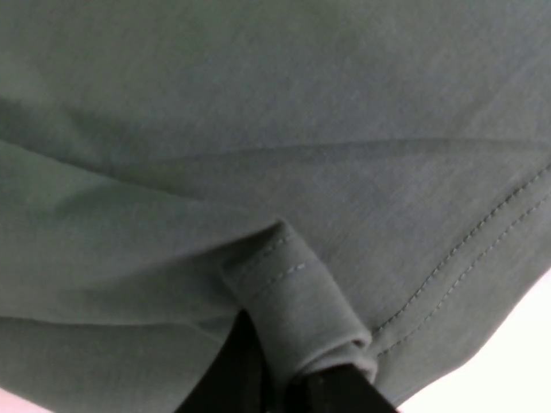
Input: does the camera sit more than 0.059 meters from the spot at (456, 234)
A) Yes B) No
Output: A) Yes
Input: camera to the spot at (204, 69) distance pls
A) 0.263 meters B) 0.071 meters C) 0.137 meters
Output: C) 0.137 meters
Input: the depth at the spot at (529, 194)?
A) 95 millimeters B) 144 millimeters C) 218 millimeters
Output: B) 144 millimeters
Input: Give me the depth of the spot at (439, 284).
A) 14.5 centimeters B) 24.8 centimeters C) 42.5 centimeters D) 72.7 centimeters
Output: A) 14.5 centimeters
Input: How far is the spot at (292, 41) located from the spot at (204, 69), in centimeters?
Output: 2.4 centimeters
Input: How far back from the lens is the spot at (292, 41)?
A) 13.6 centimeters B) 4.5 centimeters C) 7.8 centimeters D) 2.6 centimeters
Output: A) 13.6 centimeters
